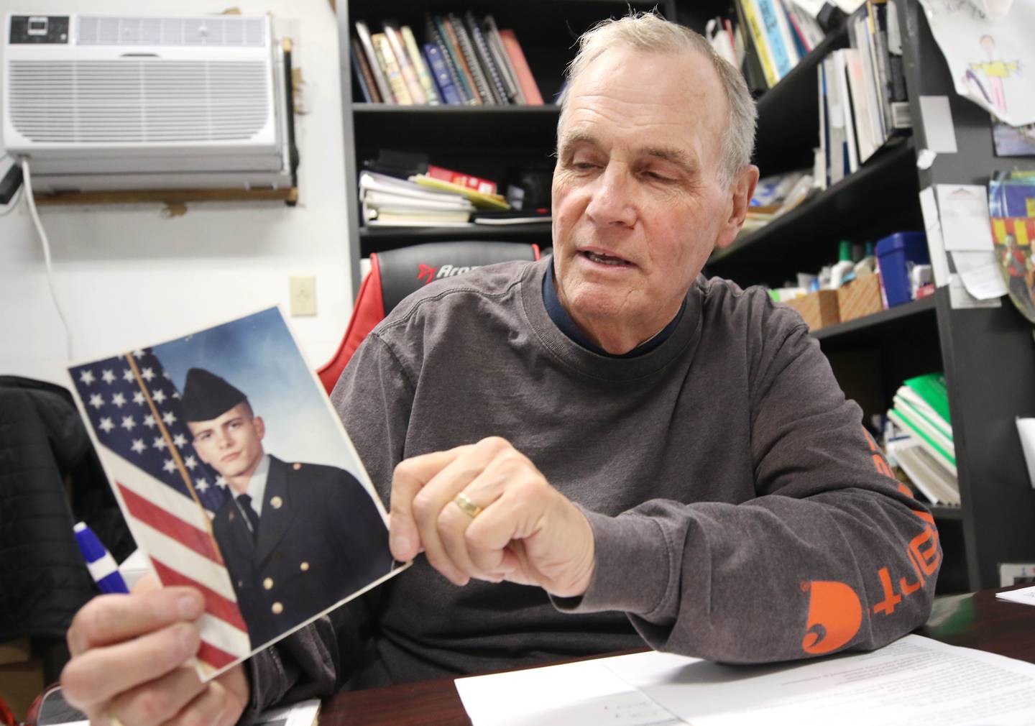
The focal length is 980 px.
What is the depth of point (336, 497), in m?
0.790
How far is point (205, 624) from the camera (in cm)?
75.0
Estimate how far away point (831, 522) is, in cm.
93.6
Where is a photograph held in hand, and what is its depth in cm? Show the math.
Position in the image: (237, 479)
Edges: (157, 346), (318, 616)
Apparent size = √((318 - 157)² + (616 - 346)²) = 314 px
Physical size ≈ 24.5 cm
Depth = focal length · physical size / apparent size = 980 · 24.5 / 314 = 76.5 cm
